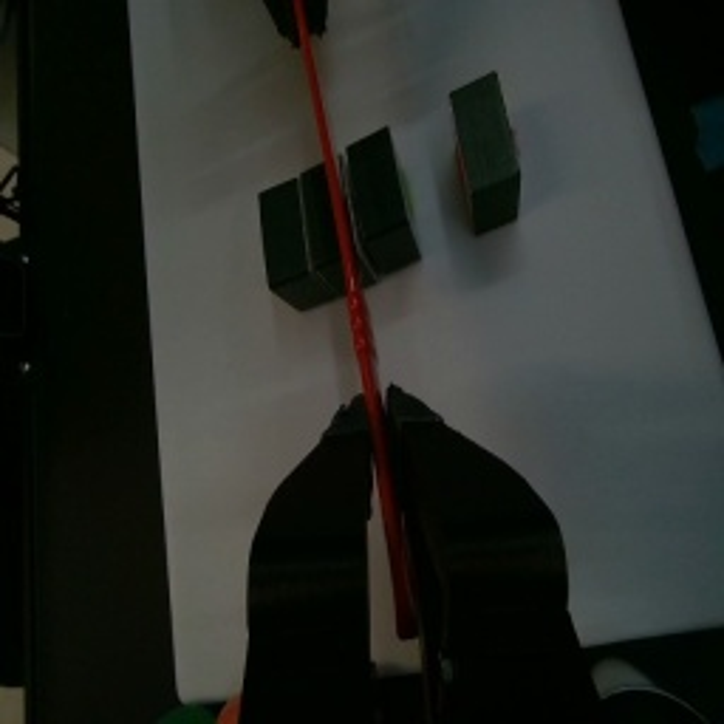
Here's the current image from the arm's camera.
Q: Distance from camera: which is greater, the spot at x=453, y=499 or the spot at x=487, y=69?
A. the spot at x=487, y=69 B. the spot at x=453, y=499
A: A
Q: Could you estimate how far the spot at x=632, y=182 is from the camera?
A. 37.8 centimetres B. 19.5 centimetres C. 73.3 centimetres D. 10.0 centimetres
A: B
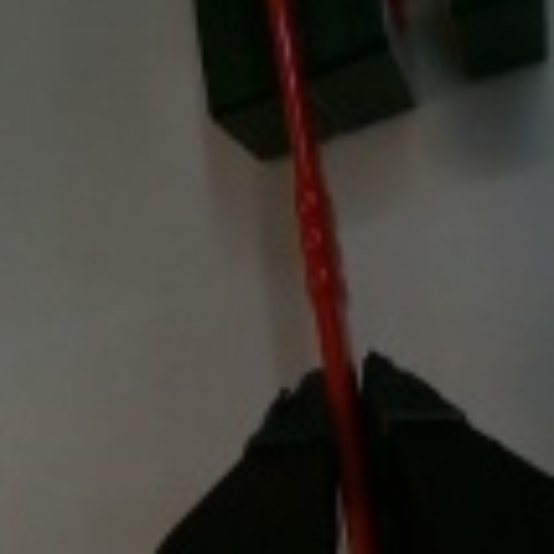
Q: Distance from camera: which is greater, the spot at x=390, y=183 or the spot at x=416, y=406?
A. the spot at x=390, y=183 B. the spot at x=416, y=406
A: A
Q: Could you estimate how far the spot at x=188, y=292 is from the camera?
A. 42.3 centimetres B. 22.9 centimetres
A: B
